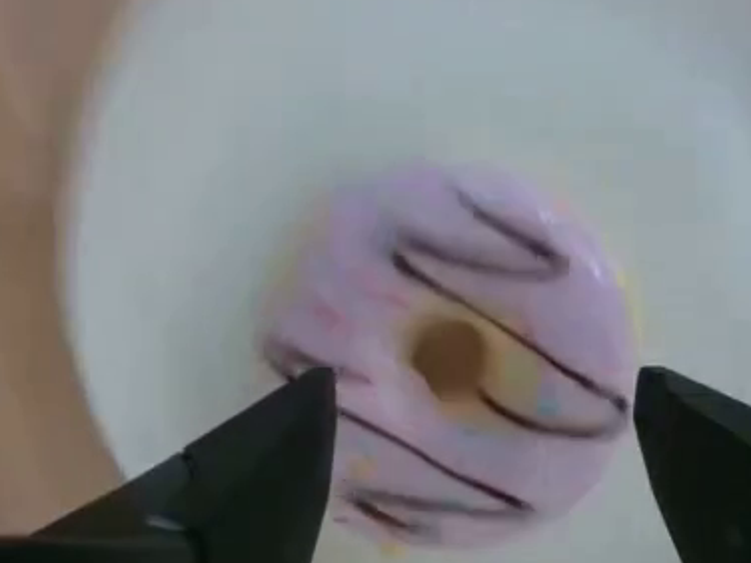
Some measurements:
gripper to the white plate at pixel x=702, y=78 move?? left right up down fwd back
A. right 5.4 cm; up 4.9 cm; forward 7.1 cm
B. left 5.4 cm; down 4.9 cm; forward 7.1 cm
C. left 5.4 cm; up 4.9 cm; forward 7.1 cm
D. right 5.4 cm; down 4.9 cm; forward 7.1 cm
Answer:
A.
